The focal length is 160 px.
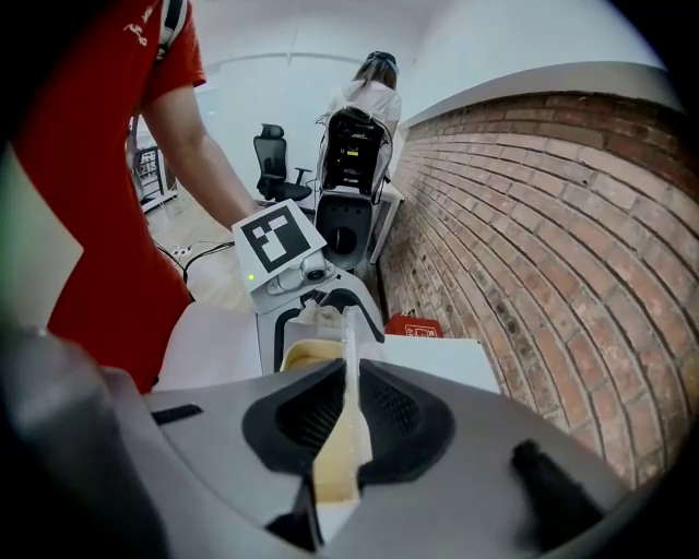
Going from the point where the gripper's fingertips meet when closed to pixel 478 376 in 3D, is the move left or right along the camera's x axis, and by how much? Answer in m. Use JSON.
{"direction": "right", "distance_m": 0.263}

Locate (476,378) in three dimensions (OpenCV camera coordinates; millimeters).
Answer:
(247, 195, 255)

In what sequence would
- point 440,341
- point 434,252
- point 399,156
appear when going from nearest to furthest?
1. point 440,341
2. point 434,252
3. point 399,156

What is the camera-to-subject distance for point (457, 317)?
555 millimetres

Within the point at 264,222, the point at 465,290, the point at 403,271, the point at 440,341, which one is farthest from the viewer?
the point at 403,271

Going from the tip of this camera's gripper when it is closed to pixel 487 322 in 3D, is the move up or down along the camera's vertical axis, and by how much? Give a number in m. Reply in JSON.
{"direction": "down", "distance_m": 0.076}

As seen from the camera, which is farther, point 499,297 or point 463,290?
point 463,290

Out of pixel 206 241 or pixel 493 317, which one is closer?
pixel 493 317

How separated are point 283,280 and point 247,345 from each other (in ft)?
0.454

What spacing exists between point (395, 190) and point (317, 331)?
1672mm

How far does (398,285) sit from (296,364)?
104.8 centimetres

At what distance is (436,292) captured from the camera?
721mm

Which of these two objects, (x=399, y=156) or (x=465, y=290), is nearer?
(x=465, y=290)

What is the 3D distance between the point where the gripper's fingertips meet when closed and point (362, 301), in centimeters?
10.7

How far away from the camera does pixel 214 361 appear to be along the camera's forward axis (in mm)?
183

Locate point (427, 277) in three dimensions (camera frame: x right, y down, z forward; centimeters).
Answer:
(38.9, -1.4, 81.4)

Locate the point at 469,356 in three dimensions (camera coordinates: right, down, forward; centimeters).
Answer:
(24.6, 16.0, 29.0)

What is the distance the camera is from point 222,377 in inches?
6.83

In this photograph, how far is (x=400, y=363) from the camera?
256 mm

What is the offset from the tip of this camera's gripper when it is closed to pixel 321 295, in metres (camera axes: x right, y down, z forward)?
(-0.031, -0.035, 0.097)

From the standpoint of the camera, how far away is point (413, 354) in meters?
0.272

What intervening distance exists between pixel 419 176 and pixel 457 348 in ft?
4.224

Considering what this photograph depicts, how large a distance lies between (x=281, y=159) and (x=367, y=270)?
181.9 cm

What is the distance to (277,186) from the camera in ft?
5.703

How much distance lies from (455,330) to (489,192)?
1.748 ft

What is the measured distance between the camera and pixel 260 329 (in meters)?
0.160

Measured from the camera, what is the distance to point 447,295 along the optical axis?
25.14 inches
